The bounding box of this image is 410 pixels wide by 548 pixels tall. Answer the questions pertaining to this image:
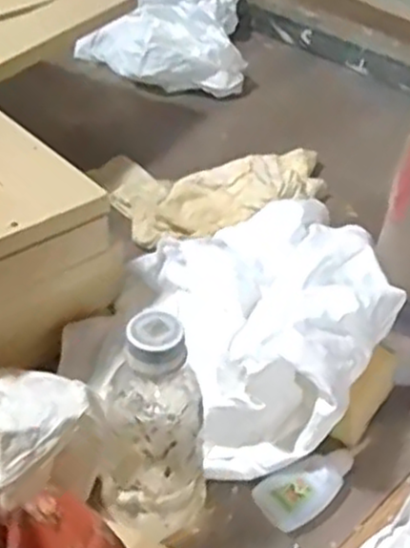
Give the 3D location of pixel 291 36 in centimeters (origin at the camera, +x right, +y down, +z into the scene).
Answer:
(11.6, -31.5, 100.6)

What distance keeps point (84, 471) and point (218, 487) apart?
8.9 centimetres

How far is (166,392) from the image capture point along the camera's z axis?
15.01 inches

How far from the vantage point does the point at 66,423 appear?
0.450 metres

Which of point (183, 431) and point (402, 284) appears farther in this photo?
point (402, 284)

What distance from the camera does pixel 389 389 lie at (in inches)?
21.34

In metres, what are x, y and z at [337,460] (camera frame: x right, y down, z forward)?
(0.091, 0.128, 0.496)

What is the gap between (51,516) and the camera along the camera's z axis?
26.4 centimetres

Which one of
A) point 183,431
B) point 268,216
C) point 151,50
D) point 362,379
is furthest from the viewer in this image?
point 151,50

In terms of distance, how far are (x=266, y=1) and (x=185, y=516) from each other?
77.4cm

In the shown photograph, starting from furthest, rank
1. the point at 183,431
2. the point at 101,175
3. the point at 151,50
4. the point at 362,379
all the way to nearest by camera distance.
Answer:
the point at 151,50 > the point at 101,175 > the point at 362,379 > the point at 183,431

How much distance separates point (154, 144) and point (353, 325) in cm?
52.5

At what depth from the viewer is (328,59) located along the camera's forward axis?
0.958 metres

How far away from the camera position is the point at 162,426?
386mm

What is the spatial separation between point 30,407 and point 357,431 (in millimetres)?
223

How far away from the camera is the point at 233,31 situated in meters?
0.998

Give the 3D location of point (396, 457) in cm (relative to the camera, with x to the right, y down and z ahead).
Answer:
(13.5, 13.0, 50.9)

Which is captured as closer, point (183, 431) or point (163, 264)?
point (183, 431)

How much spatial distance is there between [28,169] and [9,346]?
0.414ft

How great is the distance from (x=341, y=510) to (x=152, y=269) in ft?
0.841

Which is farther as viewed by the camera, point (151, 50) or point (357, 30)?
point (357, 30)

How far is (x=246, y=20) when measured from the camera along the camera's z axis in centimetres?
101.7

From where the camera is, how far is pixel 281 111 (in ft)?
2.809
